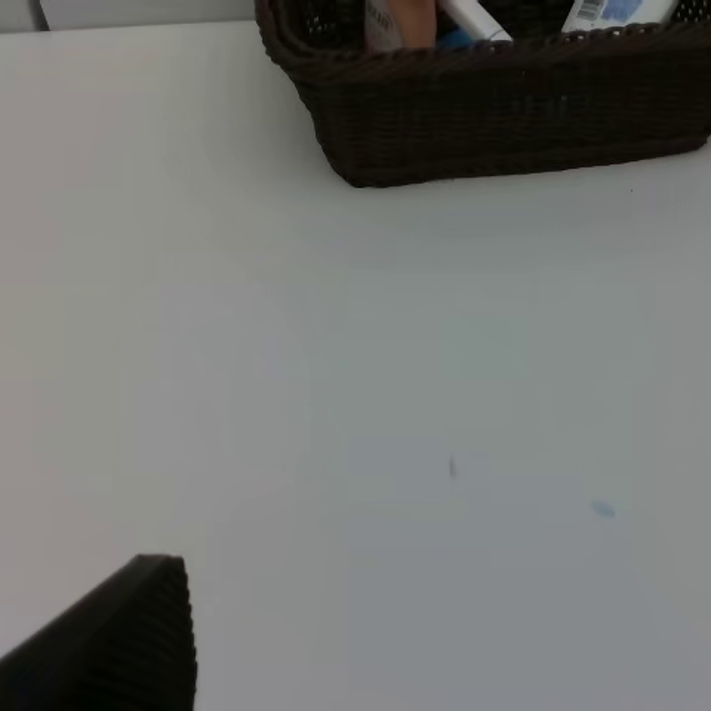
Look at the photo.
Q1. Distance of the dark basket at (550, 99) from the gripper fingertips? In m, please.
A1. 0.379 metres

